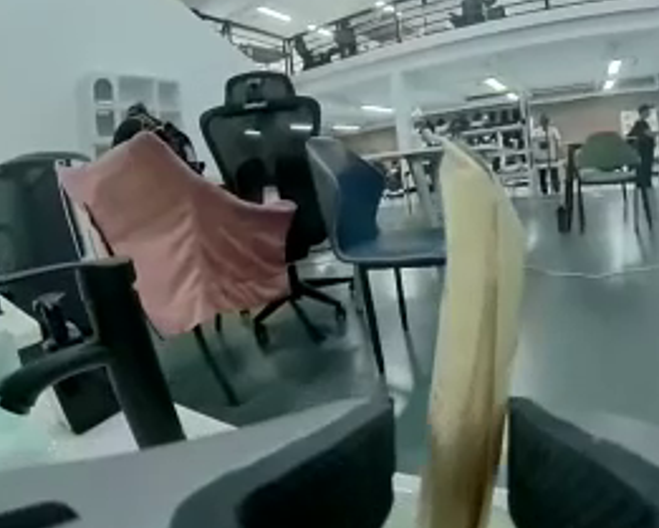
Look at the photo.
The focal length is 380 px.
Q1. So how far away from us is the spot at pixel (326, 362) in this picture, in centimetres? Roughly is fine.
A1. 148 centimetres.

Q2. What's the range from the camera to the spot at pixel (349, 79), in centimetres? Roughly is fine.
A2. 626 centimetres.

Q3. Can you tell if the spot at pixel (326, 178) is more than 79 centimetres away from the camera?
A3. Yes.

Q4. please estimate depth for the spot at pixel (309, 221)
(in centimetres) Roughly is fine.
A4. 176 centimetres.

